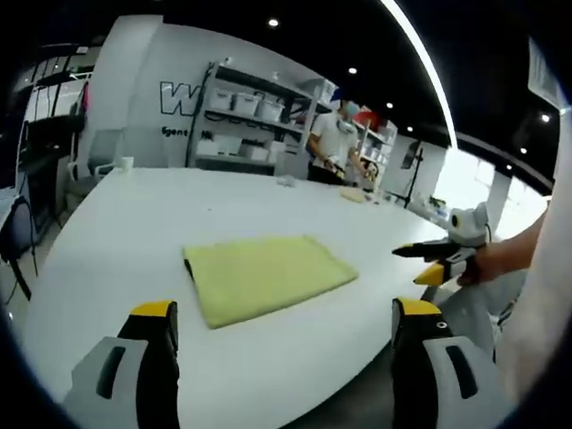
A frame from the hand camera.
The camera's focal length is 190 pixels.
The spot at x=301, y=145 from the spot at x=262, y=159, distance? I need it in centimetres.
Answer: Estimated: 60.0 cm.
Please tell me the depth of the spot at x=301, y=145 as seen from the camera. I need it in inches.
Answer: Roughly 104.9 in from the viewpoint.
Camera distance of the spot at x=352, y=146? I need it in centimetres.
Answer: It's 179.8 cm away.
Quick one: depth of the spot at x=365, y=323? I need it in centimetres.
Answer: 30.1 cm from the camera.
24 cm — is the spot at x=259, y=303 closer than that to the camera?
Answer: nope
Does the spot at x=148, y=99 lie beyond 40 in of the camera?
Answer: yep
